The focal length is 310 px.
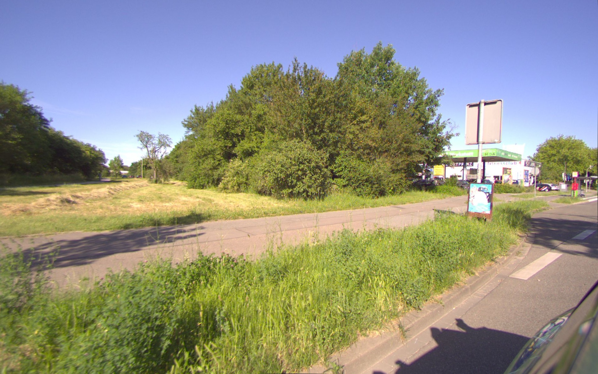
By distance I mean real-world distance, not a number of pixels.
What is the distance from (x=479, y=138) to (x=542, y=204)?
49.0 ft

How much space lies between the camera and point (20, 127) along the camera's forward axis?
32517 mm

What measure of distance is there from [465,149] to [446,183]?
18576mm

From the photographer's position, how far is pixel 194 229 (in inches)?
295

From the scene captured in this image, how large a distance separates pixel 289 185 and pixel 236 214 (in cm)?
512

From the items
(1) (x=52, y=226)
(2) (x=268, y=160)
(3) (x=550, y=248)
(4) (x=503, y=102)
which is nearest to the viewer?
(1) (x=52, y=226)

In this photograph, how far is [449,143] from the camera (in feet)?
83.5

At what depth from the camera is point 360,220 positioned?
34.2ft

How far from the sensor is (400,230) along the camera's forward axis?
767cm

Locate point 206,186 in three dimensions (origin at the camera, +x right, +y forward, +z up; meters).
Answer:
(-7.82, 27.20, -0.22)

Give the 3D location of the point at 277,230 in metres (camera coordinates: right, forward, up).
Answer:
(-0.46, 7.91, -1.16)

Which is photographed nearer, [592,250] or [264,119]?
[592,250]

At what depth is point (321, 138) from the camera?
60.4 feet

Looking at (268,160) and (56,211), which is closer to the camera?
(56,211)

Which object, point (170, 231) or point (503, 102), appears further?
point (503, 102)

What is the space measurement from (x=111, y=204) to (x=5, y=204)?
11.3 ft

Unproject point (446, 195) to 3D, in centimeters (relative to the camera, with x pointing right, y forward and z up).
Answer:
(1274, 2594, -100)

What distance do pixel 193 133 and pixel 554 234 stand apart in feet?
111

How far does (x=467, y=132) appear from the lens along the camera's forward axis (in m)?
9.94

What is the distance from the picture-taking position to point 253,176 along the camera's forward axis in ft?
58.6

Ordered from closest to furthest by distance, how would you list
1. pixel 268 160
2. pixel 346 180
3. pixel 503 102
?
pixel 503 102 < pixel 268 160 < pixel 346 180

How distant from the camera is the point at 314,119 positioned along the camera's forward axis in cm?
1699

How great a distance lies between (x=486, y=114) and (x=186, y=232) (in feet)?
30.6
